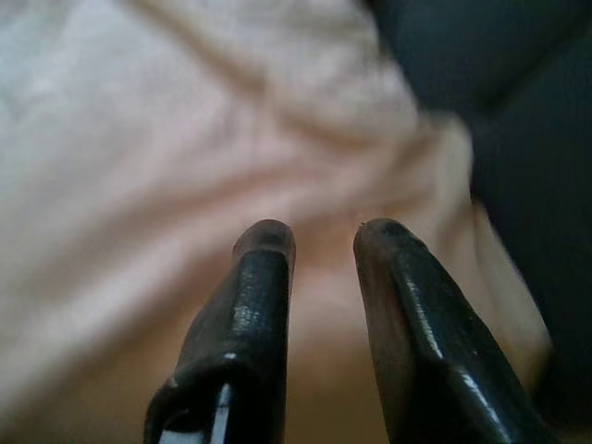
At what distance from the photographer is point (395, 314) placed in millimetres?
67

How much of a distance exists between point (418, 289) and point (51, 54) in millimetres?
313

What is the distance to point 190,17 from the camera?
1.047ft

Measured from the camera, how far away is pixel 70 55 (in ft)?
0.885

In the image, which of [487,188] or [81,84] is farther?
[487,188]

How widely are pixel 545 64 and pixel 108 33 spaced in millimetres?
348

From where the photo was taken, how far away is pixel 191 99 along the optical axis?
25.8cm

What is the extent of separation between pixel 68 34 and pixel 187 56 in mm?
91

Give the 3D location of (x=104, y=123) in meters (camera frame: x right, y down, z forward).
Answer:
(-0.120, -0.060, 0.234)

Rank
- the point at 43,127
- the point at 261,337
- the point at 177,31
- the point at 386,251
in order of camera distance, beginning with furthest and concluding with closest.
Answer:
1. the point at 177,31
2. the point at 43,127
3. the point at 386,251
4. the point at 261,337

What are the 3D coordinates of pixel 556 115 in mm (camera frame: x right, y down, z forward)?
(198, -77, 274)

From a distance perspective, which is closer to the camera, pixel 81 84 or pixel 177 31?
pixel 81 84

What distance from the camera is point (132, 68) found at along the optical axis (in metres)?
0.272

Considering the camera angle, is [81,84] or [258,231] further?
[81,84]

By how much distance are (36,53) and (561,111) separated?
0.387 meters

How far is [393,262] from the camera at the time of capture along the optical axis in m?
0.073

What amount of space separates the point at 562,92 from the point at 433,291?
29.5 centimetres

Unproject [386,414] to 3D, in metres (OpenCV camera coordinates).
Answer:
(0.019, 0.039, 0.073)

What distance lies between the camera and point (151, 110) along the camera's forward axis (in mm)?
246

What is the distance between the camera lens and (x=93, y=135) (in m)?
0.227

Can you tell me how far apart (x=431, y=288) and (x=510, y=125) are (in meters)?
0.302

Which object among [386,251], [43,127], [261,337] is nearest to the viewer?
[261,337]

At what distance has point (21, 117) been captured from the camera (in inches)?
9.16
